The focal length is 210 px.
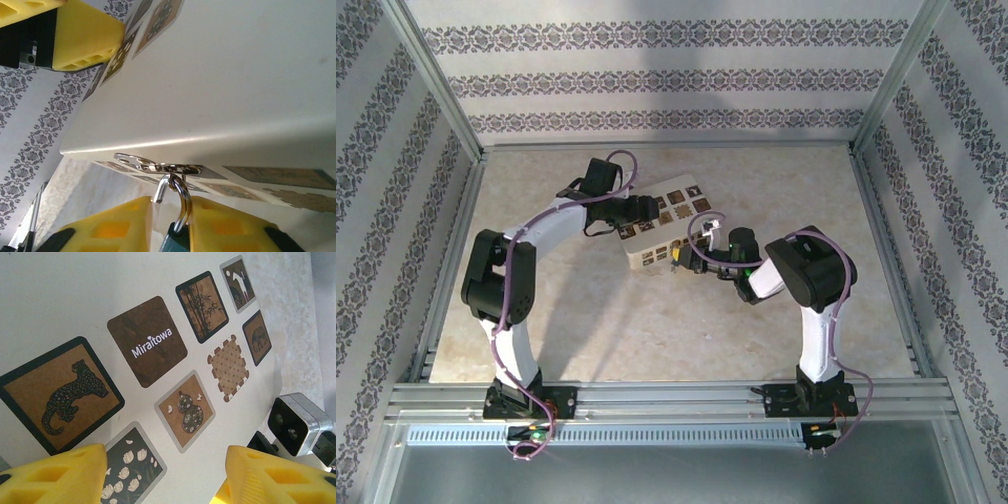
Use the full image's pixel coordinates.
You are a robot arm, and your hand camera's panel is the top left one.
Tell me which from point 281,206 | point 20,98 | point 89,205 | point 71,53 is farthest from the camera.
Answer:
point 20,98

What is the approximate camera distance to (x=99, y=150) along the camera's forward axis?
3.77 inches

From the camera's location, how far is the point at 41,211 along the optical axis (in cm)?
50.0

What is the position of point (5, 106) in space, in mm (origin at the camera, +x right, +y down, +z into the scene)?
(-457, -62, 574)

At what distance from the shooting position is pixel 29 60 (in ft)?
0.55

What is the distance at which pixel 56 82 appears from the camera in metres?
0.61

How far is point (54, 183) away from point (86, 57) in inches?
19.14

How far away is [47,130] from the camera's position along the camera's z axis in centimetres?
63.4

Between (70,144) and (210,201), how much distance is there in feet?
0.35

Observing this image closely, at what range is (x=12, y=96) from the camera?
1.890 feet

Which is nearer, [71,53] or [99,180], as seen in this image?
[71,53]

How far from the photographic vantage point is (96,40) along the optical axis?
14.6 centimetres

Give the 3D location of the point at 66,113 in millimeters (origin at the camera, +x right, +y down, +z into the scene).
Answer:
(-320, -44, 646)

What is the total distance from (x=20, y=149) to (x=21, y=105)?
0.13 m

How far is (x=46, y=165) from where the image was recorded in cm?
65.4

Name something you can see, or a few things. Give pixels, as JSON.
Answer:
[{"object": "box", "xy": [236, 78]}]

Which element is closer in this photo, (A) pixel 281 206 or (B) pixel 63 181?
(A) pixel 281 206

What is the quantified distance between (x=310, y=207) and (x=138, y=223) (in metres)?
0.07
